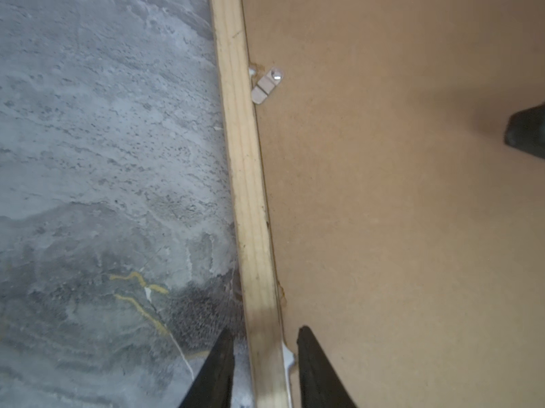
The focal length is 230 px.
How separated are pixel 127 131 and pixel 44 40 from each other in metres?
0.058

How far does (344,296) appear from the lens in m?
0.125

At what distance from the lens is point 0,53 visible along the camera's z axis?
110 mm

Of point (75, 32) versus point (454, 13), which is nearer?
point (75, 32)

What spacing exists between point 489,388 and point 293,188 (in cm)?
15.8

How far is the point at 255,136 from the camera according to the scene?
11.1cm

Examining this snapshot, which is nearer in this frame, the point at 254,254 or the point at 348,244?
the point at 254,254

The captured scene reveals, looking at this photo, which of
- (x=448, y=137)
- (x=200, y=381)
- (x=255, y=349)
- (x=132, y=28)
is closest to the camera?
(x=200, y=381)

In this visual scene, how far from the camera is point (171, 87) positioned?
12.5 cm

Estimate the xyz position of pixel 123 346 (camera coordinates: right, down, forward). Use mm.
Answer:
(-73, 65, 108)

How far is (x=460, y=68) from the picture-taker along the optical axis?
0.498 ft

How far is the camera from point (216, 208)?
0.123 metres

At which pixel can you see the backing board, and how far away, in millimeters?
[405, 230], 135 millimeters

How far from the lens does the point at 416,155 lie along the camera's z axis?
14.0 cm

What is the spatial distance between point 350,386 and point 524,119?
153 millimetres

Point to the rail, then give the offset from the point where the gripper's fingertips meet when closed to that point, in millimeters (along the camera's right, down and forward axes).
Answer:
(243, 136), offset (-10, -83, 17)

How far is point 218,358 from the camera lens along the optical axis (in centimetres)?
7.5

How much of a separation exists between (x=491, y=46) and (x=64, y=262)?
277 mm

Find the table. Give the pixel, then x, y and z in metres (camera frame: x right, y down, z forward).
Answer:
(68, 158), at (-0.102, -0.021, 0.111)

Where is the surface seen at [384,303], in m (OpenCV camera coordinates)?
(0.062, 0.052, 0.128)
